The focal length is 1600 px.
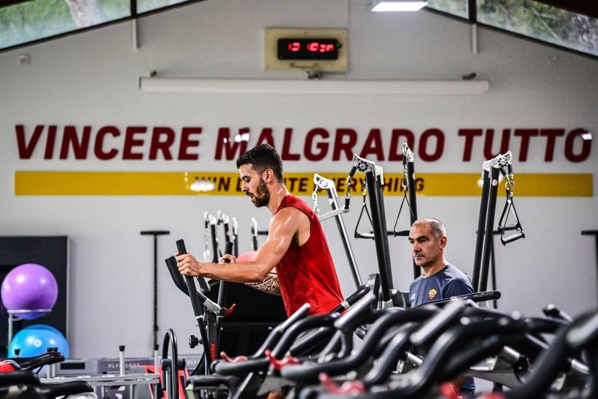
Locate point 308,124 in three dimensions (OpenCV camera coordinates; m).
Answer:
(0.12, -0.96, 20.37)

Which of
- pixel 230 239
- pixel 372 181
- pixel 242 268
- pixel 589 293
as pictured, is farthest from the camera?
pixel 589 293

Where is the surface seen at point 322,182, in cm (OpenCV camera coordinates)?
(20, -15, 1405)

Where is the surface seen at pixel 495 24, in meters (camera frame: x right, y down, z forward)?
(2.58, -2.30, 21.02)

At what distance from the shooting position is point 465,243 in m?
20.3

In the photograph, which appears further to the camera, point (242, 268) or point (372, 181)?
point (372, 181)

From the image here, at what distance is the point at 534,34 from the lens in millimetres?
21078

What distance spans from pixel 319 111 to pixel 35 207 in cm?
380

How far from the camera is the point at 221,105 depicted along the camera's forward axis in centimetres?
2011

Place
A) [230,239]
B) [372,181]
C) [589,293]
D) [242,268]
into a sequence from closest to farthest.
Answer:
[242,268]
[372,181]
[230,239]
[589,293]

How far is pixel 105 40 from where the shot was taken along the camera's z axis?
19969 millimetres

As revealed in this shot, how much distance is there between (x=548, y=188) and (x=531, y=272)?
1158mm

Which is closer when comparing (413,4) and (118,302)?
(413,4)

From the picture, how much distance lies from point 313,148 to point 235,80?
4.50 feet

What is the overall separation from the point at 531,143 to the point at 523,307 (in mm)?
2198

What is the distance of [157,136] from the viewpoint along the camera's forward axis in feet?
65.3

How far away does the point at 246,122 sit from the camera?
20.2 meters

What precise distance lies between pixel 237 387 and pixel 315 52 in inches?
603

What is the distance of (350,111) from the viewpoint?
2050cm

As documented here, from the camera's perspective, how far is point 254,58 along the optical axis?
20328 mm

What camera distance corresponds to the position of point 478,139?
20.8 meters

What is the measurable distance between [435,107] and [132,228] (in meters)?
4.25

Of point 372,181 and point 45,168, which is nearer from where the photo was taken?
point 372,181
